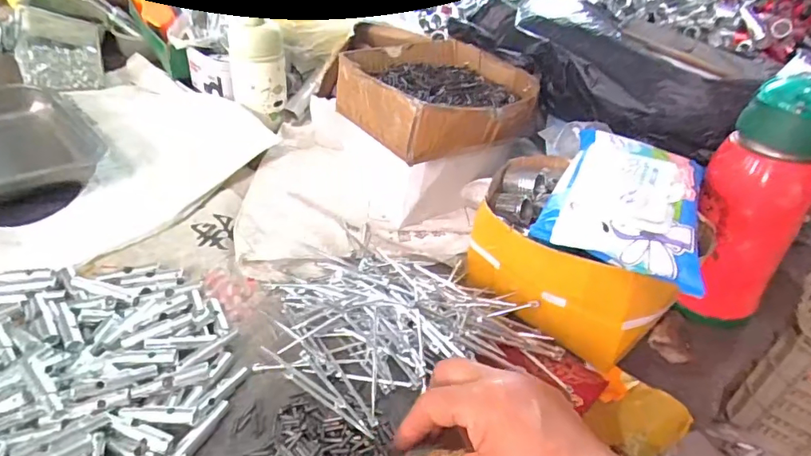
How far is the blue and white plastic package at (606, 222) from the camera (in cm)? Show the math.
Edges: (529, 227), (704, 289)
Actual span ≈ 14.3 cm
Span in the image = √((704 − 529)² + (289 − 227)²) = 186 px
Focal length ≈ 510 px
Depth = focal length × actual span / span in the image = 510 × 14.3 / 186 = 39.2 cm
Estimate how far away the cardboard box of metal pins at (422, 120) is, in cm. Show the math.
Edges: (336, 109), (539, 83)
Actual span ≈ 21.4 cm
Span in the image = √((539 − 336)² + (109 − 83)²) = 205 px
Depth = focal length × actual span / span in the image = 510 × 21.4 / 205 = 53.2 cm
